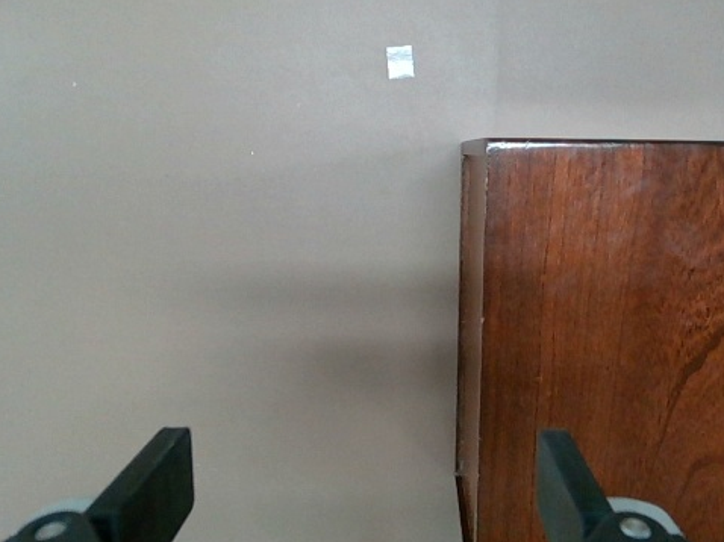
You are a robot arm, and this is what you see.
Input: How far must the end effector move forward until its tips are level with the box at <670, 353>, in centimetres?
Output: 20.2 centimetres
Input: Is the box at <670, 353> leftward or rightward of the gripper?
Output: right
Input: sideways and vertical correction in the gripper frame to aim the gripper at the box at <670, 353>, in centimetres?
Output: right 17.9 centimetres / down 3.9 centimetres
